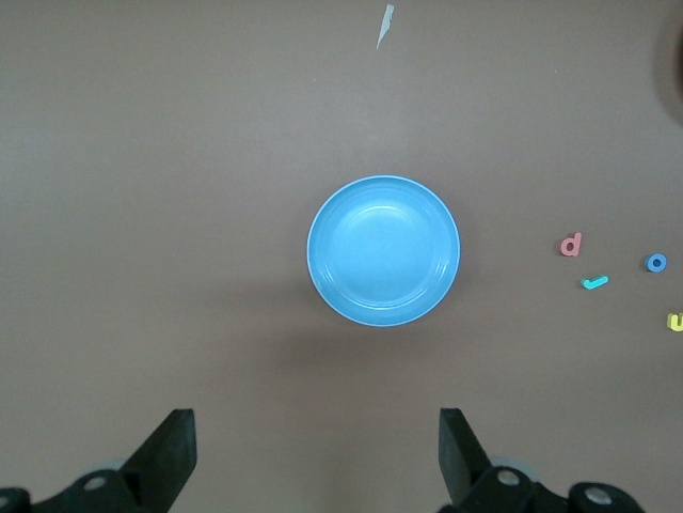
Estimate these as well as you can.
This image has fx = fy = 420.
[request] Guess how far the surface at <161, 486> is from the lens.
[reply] 4.8 in
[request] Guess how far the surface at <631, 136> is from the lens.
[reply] 21.0 in
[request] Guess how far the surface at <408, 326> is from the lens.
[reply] 22.6 in
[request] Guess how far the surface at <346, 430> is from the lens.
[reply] 23.5 in
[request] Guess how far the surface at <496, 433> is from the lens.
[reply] 23.5 in
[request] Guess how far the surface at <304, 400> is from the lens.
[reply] 23.2 in
